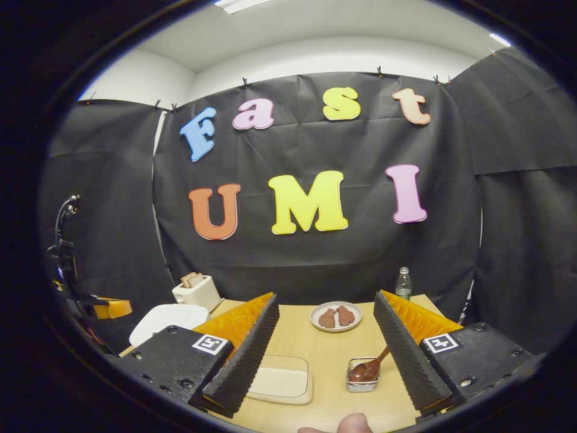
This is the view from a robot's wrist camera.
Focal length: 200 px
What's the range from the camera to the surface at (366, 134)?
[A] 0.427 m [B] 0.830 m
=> [B]
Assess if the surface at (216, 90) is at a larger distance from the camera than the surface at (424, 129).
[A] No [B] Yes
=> [B]
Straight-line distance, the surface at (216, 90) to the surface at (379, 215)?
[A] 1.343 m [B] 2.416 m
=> [A]
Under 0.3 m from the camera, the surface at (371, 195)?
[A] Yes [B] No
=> [B]
